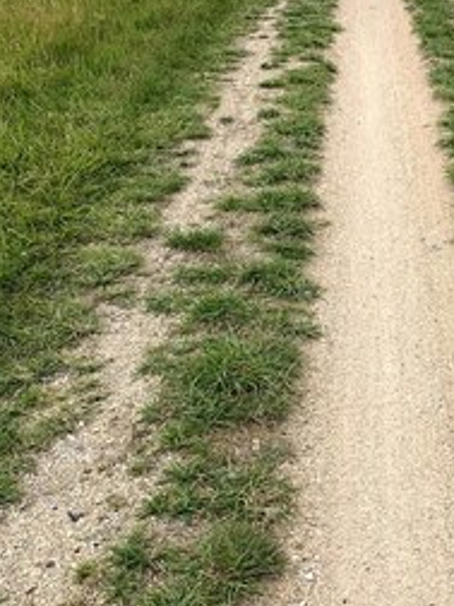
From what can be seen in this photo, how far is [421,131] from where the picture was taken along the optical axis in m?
5.55

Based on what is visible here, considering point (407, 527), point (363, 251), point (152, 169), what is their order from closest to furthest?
1. point (407, 527)
2. point (363, 251)
3. point (152, 169)

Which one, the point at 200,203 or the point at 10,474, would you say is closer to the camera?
the point at 10,474

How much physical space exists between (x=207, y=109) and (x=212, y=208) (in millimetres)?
1758

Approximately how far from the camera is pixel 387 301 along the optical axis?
3.74 metres

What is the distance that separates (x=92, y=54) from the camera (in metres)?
6.89

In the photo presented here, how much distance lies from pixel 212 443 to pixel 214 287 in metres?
1.06

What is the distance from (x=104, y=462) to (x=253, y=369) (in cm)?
67

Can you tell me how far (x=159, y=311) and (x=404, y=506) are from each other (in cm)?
154

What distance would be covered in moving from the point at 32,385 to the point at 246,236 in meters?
1.45

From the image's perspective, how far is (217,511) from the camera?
2770mm

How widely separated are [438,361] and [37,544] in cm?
163

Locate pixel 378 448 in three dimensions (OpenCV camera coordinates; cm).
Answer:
(55, 51, 294)

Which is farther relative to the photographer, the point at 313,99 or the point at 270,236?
the point at 313,99

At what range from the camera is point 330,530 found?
8.71ft

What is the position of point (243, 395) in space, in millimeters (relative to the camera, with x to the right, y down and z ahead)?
(77, 348, 3246)

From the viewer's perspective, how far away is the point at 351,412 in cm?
313

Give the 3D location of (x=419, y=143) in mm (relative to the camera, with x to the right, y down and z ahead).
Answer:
(1325, -1102, 5366)

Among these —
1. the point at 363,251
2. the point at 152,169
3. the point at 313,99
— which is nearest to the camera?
the point at 363,251

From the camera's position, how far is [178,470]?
9.61 feet

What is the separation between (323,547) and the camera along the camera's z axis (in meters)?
2.60

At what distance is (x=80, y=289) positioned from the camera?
4010 millimetres

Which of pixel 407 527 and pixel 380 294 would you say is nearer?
pixel 407 527
